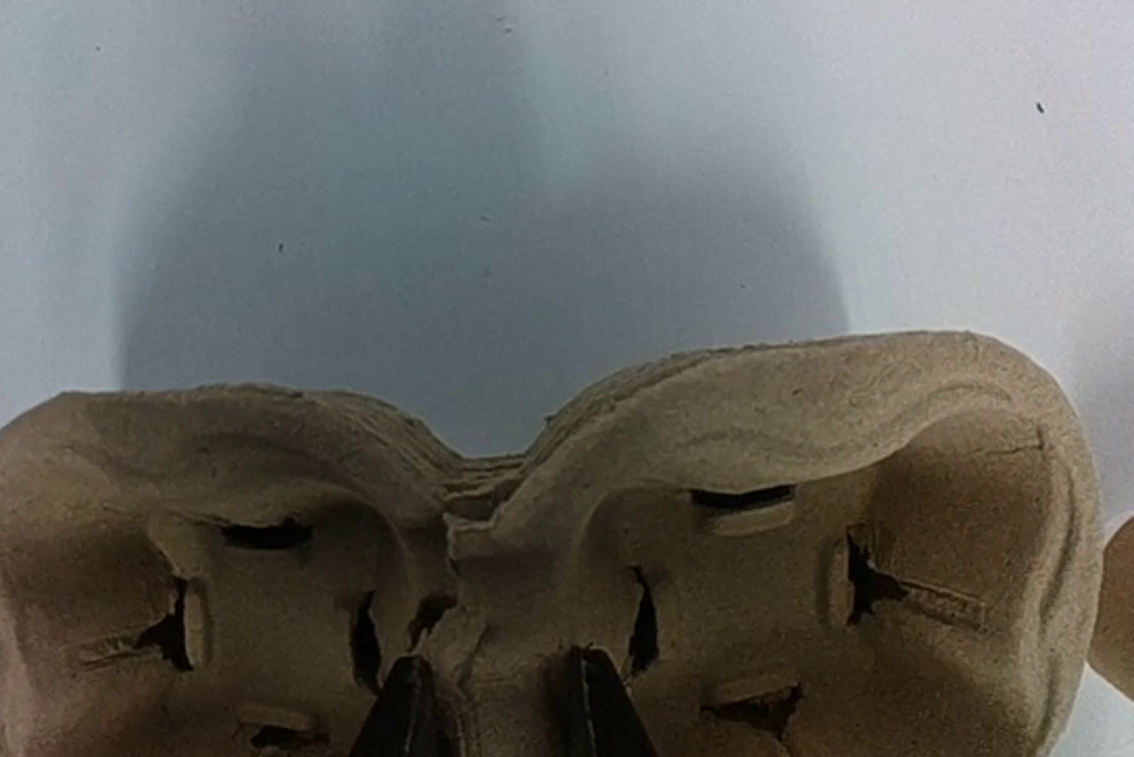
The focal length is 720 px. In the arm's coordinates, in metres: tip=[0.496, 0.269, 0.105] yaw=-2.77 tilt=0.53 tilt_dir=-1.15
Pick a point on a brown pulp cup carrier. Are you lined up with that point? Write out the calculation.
Brown pulp cup carrier: pixel (826, 547)
Where the gripper would land: (503, 690)
Error right in the image ≈ 0.070 m
Error up in the image ≈ 0.005 m
Image right, in the arm's axes = (cos(yaw), sin(yaw)) = (cos(-2.77), sin(-2.77)) = (-0.932, -0.363)
Image up, in the arm's axes = (-sin(yaw), cos(yaw)) = (0.363, -0.932)
Move = error right * image right + error up * image up = 0.070 * (-0.932, -0.363) + 0.005 * (0.363, -0.932) = (-0.063, -0.030) m
New position = tip + move = (0.496, 0.269) + (-0.063, -0.030) = (0.433, 0.239) m
Distance to move = sqrt((-0.063)^2 + (-0.030)^2) = 0.070 m
Lined up (within 0.02 m)? 0.070 >= 0.02, so no
